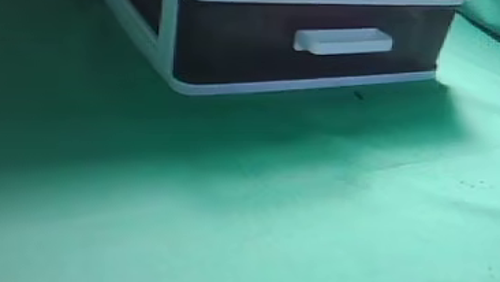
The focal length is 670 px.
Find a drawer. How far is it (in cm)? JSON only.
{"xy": [228, 44], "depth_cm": 62.8}
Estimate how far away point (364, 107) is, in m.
0.70
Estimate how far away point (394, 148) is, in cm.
64.6
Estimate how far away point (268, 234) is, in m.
0.50
